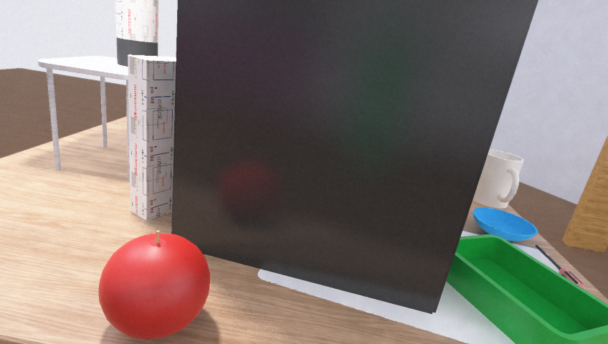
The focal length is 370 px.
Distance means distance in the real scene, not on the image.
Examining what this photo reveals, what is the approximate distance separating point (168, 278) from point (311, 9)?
0.243m

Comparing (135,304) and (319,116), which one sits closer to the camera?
(135,304)

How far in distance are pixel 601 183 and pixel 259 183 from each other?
7.942ft

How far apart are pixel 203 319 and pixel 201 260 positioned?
6.3cm

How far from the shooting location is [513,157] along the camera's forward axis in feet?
2.306

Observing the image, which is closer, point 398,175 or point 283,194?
point 398,175

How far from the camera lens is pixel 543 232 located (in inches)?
92.93

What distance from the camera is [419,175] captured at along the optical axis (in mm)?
333

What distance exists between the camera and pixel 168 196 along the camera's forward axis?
1.569 ft

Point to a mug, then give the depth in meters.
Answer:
[498, 179], 0.668 meters

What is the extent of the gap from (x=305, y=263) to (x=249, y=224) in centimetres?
7.2

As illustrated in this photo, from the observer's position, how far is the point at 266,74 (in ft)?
1.102

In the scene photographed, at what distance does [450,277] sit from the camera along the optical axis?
426mm

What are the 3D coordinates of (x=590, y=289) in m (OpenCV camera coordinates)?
(0.361, 0.148, 0.464)

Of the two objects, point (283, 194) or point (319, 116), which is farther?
point (283, 194)

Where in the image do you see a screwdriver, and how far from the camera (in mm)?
[563,270], 476 mm

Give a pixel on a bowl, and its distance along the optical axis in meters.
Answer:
(504, 224), 0.601 meters

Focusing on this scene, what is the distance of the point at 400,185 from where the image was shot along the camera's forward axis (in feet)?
1.115

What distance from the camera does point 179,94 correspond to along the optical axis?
361 millimetres

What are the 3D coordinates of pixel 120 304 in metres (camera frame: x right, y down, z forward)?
(-0.130, 0.094, 0.260)
